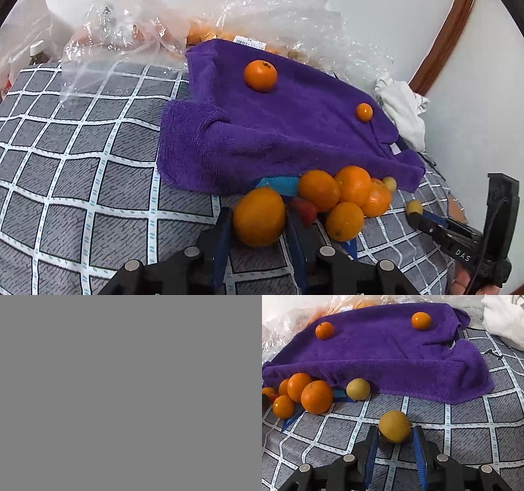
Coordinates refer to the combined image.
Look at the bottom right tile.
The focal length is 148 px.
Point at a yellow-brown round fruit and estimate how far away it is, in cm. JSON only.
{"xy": [394, 426], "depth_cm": 11.5}
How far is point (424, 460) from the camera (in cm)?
7.8
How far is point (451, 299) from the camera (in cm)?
30.0
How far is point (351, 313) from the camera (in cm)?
29.8
